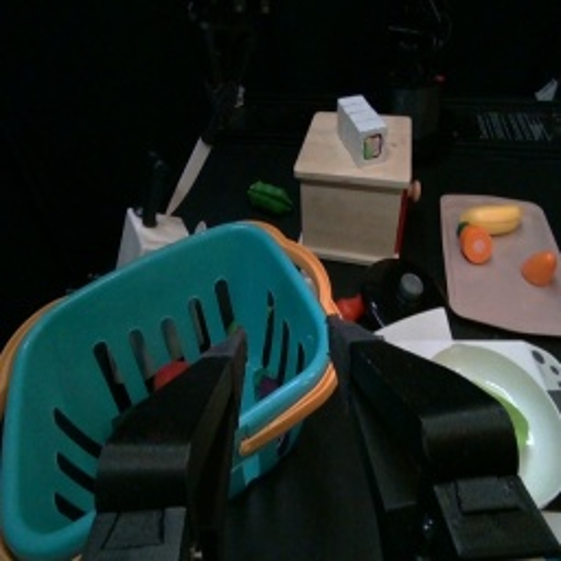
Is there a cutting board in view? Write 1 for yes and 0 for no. 1
